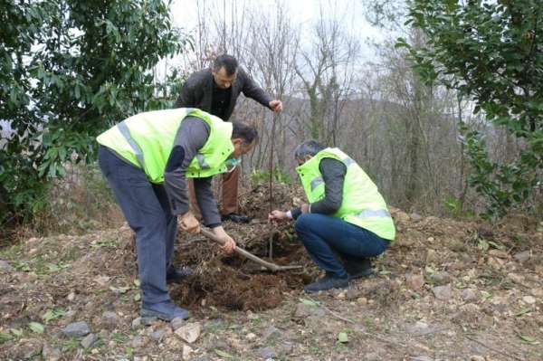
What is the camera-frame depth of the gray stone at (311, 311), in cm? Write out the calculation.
Edge pixels: (294, 309), (324, 314)
Physical span parallel to the image plane ≈ 18.4 cm
Span in pixels = sqrt((324 - 294)^2 + (314 - 309)^2) = 30 px
Focal length ≈ 530 px
Depth = focal length * physical span / span in pixels = 530 * 18.4 / 30 = 325.1 cm
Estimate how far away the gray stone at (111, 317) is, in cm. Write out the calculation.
Edge pixels: (102, 315), (119, 318)
Physical span parallel to the image plane ≈ 10.6 cm
Span in pixels = sqrt((119 - 102)^2 + (318 - 315)^2) = 17 px
Depth = focal length * physical span / span in pixels = 530 * 10.6 / 17 = 330.5 cm
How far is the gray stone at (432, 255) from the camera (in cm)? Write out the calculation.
Edge pixels: (431, 248), (431, 262)
Physical span parallel to the image plane ≈ 10.9 cm
Span in pixels = 262 - 248 = 14 px
Depth = focal length * physical span / span in pixels = 530 * 10.9 / 14 = 412.6 cm
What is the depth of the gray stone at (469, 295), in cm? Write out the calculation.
Edge pixels: (461, 294), (476, 294)
Physical span parallel to the image plane ≈ 10.4 cm
Span in pixels = 476 - 461 = 15 px
Depth = focal length * physical span / span in pixels = 530 * 10.4 / 15 = 367.5 cm
